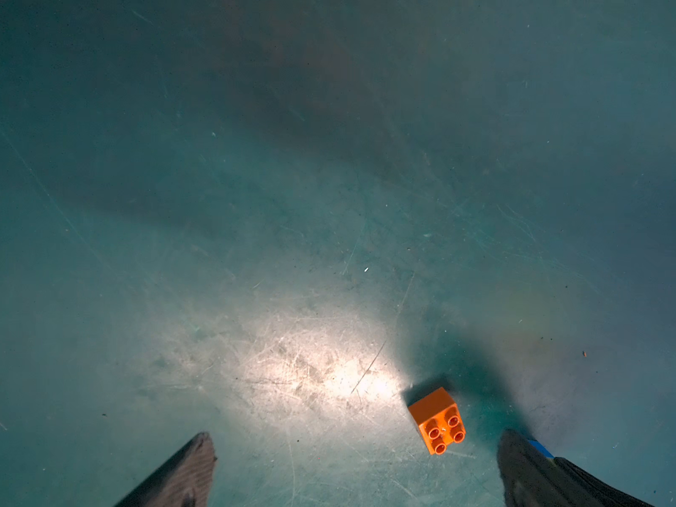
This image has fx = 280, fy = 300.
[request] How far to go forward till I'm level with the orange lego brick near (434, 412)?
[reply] Approx. 0.076 m.
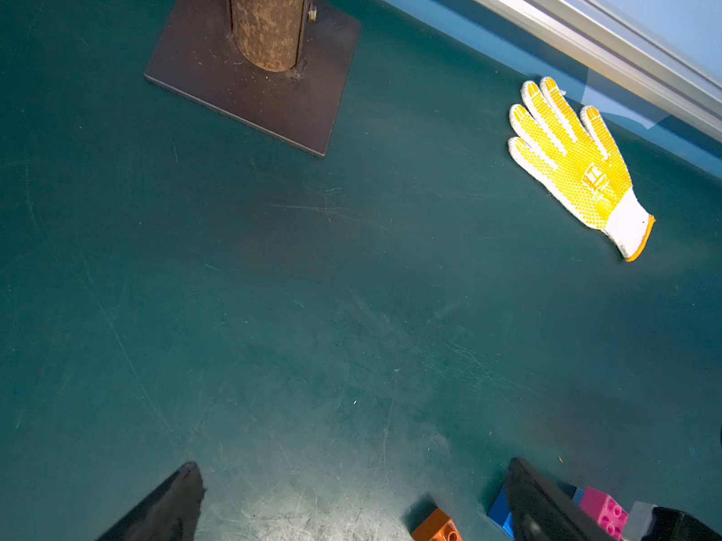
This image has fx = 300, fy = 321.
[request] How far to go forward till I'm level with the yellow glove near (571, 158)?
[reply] Approx. 0.310 m.
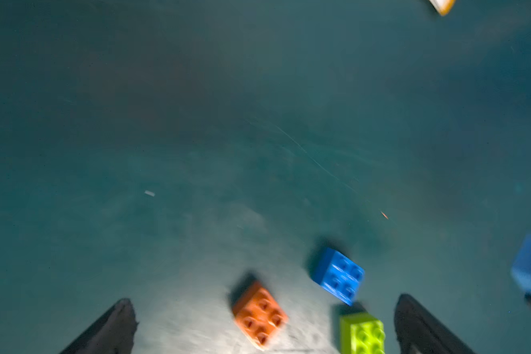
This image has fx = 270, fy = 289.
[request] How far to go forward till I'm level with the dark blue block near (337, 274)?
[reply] Approx. 0.096 m.
